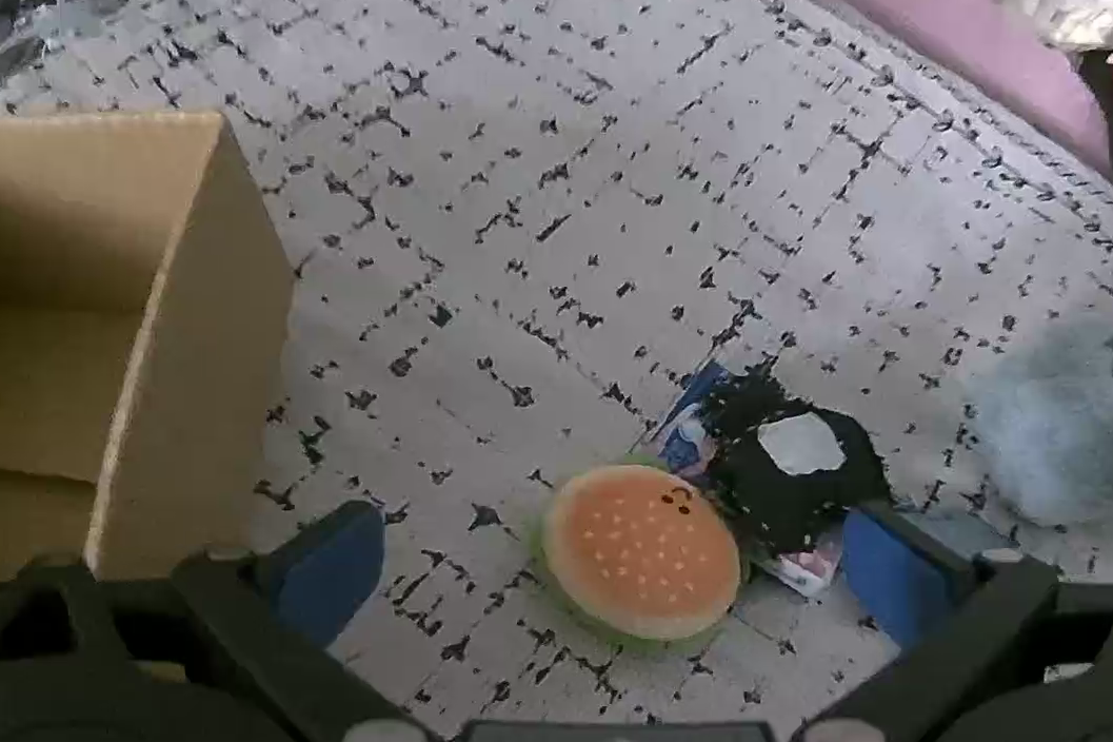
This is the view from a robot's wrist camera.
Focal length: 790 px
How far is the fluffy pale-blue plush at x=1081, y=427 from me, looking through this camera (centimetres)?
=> 22.7 centimetres
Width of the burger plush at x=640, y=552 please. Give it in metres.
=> 0.058 metres
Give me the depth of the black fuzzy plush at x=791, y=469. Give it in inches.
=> 8.5 inches
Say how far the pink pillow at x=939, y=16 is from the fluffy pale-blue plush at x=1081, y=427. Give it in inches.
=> 13.5 inches
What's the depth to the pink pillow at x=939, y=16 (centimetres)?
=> 46.4 centimetres
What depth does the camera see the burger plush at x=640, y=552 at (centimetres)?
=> 20.6 centimetres
